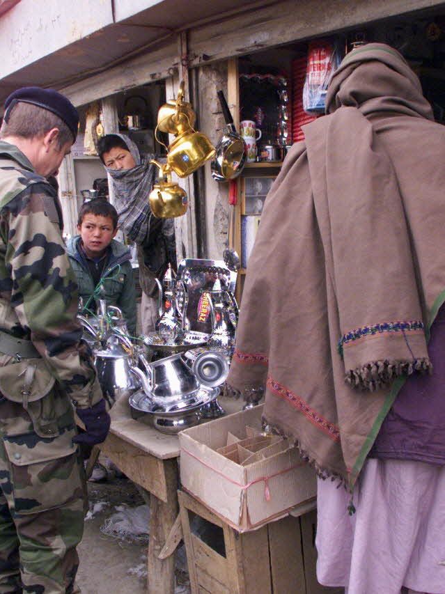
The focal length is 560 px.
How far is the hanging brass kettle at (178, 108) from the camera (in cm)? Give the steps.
Endpoints: (181, 82), (181, 135)
Physical size ≈ 35.5 cm
Size in pixels = 135 - 82 = 53 px
Distance from the camera = focal length * physical size / size in pixels = 560 * 35.5 / 53 = 375.1 cm
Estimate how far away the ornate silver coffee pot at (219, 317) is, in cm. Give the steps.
Endpoints: (219, 279), (224, 350)
Physical size ≈ 35.9 cm
Size in pixels = sqrt((224 - 219)^2 + (350 - 279)^2) = 71 px
Distance from the camera = focal length * physical size / size in pixels = 560 * 35.9 / 71 = 283.2 cm
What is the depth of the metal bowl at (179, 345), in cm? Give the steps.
Endpoints: (147, 349), (208, 335)
Physical size ≈ 31.3 cm
Size in pixels = sqrt((208 - 147)^2 + (349 - 335)^2) = 63 px
Distance from the camera = focal length * physical size / size in pixels = 560 * 31.3 / 63 = 278.2 cm
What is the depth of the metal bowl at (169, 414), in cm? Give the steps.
Endpoints: (128, 403), (217, 400)
Physical size ≈ 36.8 cm
Size in pixels = sqrt((217 - 128)^2 + (403 - 400)^2) = 89 px
Distance from the camera = focal length * physical size / size in pixels = 560 * 36.8 / 89 = 231.6 cm
